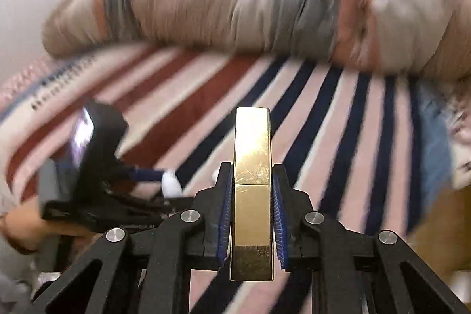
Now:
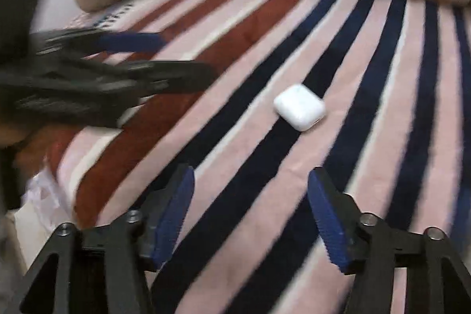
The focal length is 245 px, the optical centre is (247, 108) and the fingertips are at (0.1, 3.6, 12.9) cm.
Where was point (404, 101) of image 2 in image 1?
[321, 173]
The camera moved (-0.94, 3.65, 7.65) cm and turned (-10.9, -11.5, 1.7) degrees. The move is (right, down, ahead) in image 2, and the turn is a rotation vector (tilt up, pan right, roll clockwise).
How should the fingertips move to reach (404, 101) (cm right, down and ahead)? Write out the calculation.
Same point in image 1: (321, 173)
Lens distortion: too large to triangulate
Depth by eye ≈ 24.5 cm
Right of the camera ≈ 18.5 cm
Down from the camera ≈ -0.9 cm
From the fingertips = (right, down, depth) - fingertips = (18.5, -0.9, 24.5) - (0.1, 3.6, 12.9) = (18.4, -4.5, 11.6) cm
Between the fingers? no
